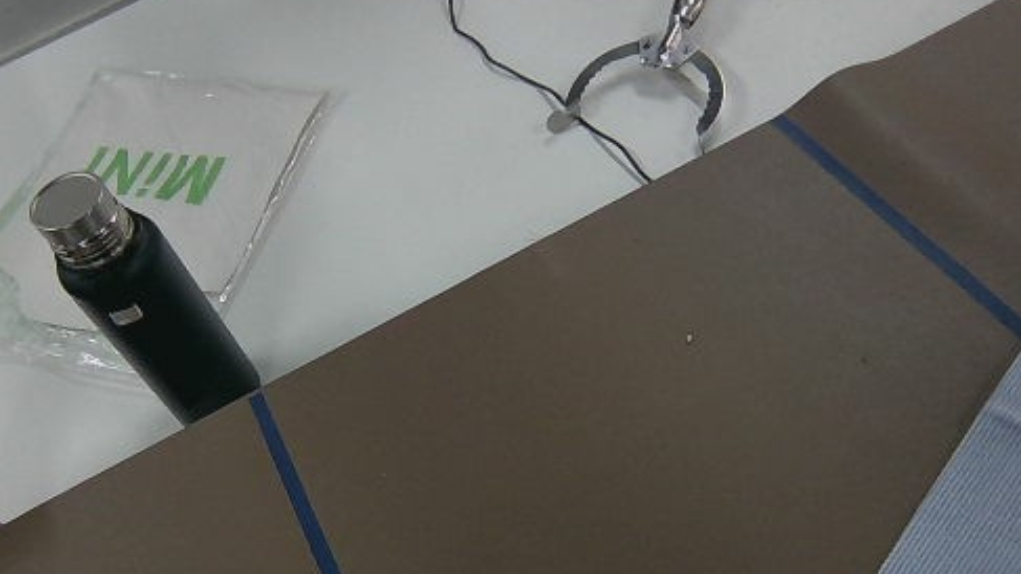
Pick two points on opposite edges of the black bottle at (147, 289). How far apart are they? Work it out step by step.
Real size ~ 6.5 cm
Edge pixels: (100, 325), (182, 264)
Size in the image = sqrt((182 - 100)**2 + (325 - 264)**2) = 102 px
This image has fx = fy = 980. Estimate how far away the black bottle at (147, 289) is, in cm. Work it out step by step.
Distance from the camera = focal length * real size / size in the image = 980 * 6.5 / 102 = 62.5 cm
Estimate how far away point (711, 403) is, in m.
0.56
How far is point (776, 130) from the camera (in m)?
0.66
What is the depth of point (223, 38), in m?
1.04
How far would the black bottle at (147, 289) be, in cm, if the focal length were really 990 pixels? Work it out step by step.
Distance from the camera = focal length * real size / size in the image = 990 * 6.5 / 102 = 63.1 cm
